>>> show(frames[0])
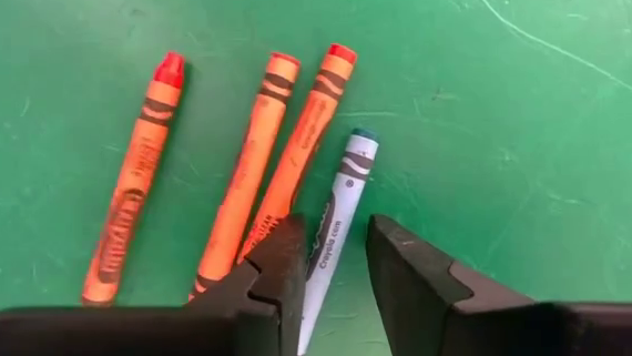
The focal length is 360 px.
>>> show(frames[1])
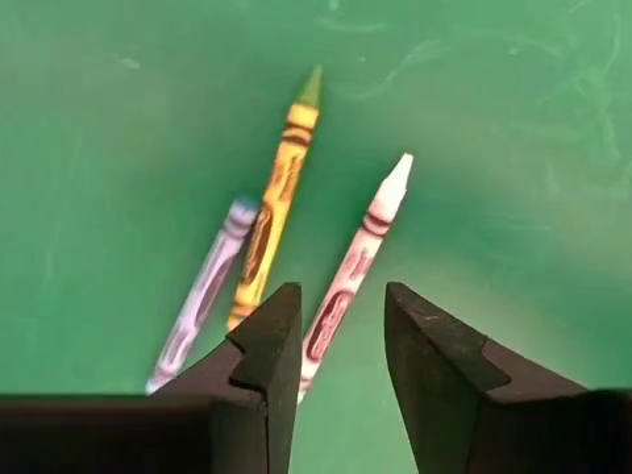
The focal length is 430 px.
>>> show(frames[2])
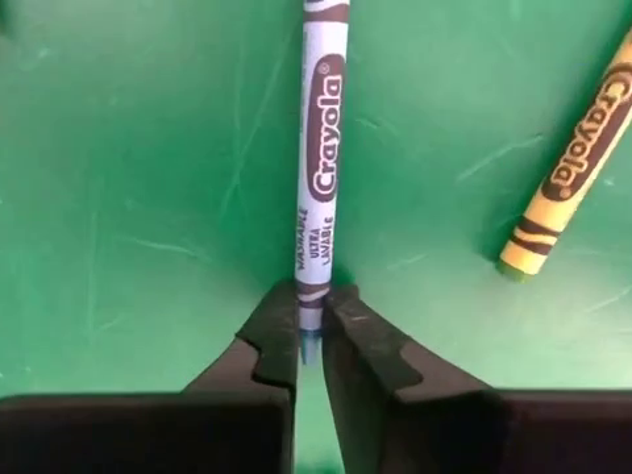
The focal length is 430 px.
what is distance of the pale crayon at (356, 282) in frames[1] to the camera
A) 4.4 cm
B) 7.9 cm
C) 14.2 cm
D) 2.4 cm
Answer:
C)
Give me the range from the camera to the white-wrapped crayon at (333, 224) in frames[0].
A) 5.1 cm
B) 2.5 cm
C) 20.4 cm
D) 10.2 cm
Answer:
D)
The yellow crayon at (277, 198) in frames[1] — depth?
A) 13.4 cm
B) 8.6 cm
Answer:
A)
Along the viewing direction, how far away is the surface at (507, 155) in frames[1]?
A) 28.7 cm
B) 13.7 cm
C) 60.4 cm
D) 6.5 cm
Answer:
B)
